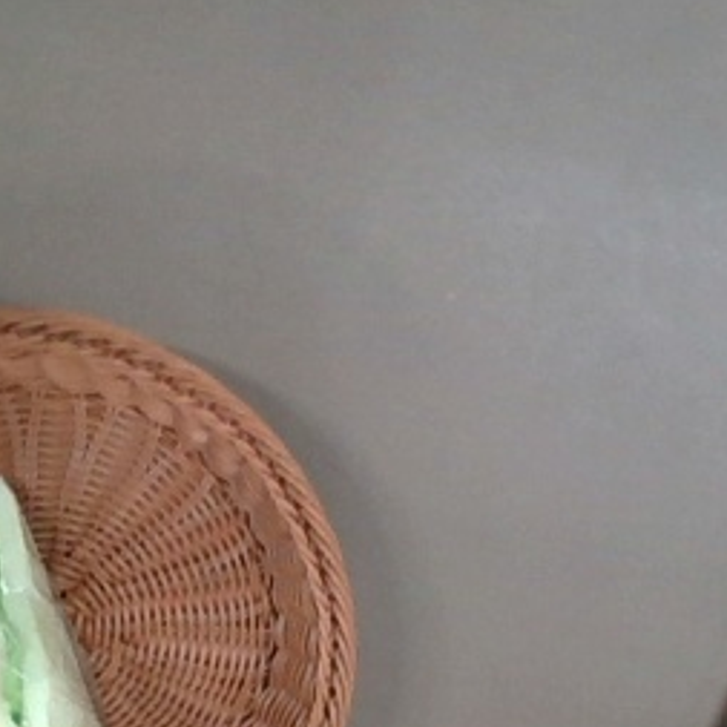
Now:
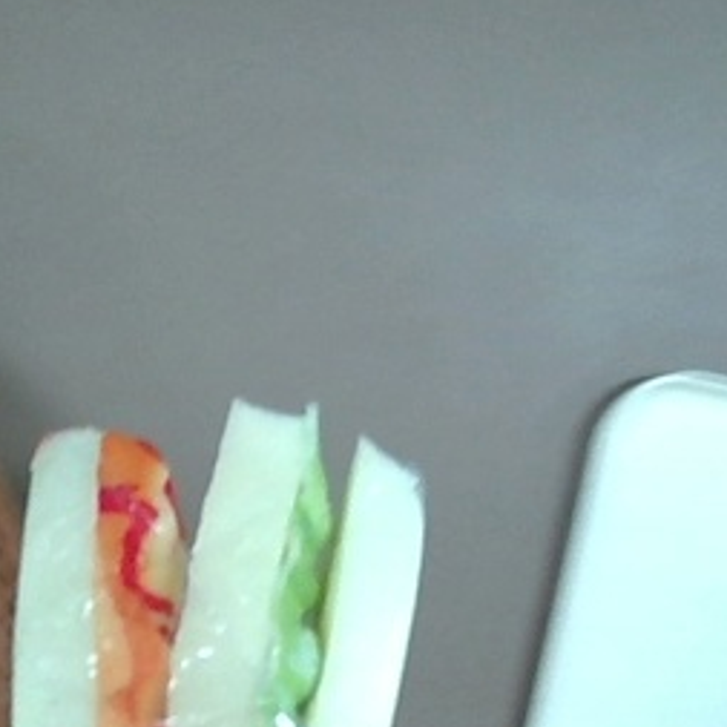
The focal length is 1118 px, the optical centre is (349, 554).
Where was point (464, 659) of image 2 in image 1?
[665, 719]
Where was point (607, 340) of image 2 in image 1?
out of view
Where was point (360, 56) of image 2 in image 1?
[676, 215]
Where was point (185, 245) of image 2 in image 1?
[501, 355]
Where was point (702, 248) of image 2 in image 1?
out of view
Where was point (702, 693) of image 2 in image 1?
out of view
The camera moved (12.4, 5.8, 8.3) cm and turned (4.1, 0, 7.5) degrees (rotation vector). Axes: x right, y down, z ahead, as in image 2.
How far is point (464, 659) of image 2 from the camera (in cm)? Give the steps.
Same point in image 1: (665, 719)
Lens distortion: small
With the camera's turn undone = (665, 719) rotated by (-4.1, 0, -7.5) degrees = (693, 758)
Disparity in x = 693 − 464 = 229 px
Pixels from centre = 693 − 349 = 344 px
Depth = (focal length × move right − pixels from centre × move ahead) ÷ disparity = (1118 × 12.4 − 344 × 8.3) ÷ 229 = (13863.2 − 2855.2) ÷ 229 = 11008 ÷ 229 = 48.1 cm
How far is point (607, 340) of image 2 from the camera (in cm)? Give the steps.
Same point in image 1: out of view, so can't triangulate
Depth by eye ≈ 45.5 cm
